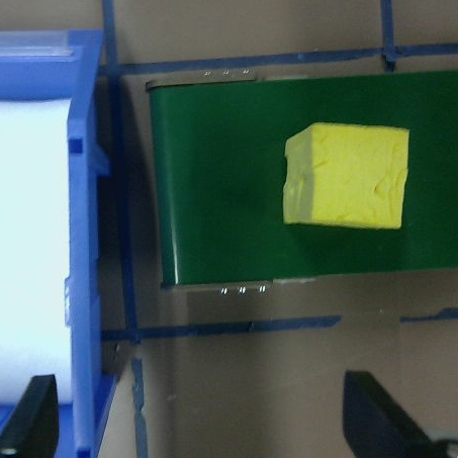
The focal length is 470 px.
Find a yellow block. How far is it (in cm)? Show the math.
Location: (347, 169)
Endpoints: (288, 171), (406, 179)
Apparent span = √((406 - 288)² + (179 - 171)²) = 118 px
True span ≈ 7.4 cm
Distance from the camera = focal length × true span / apparent span = 470 × 7.4 / 118 = 29.5 cm
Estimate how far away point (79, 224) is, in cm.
27.7
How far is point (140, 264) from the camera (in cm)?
41.4
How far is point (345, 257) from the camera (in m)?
0.340
